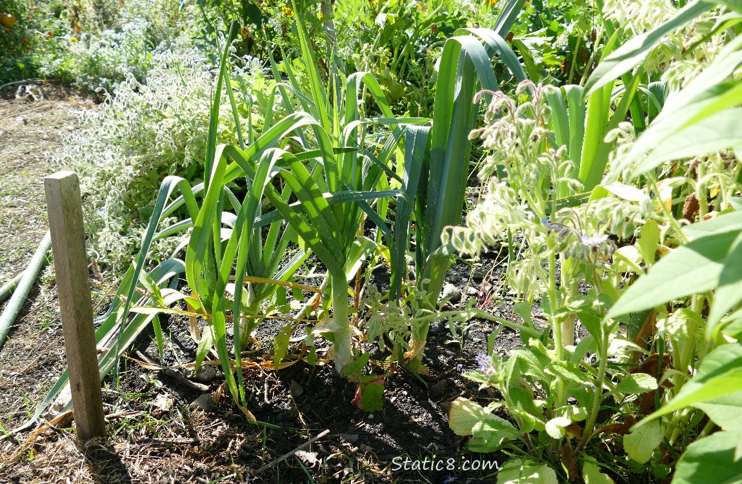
The fallen dried stalk at pixel x=293, y=450 measures 0.4 centimeters across.
The brown twig at pixel x=175, y=375 is roughly 1.1 centimeters across.
Measured from the camera, the farther of the brown twig at pixel x=175, y=375 and the broad green leaf at pixel x=470, y=416 is the brown twig.
The distance between the lens and the fallen dried stalk at pixel x=293, y=450 is 99.9 centimeters.
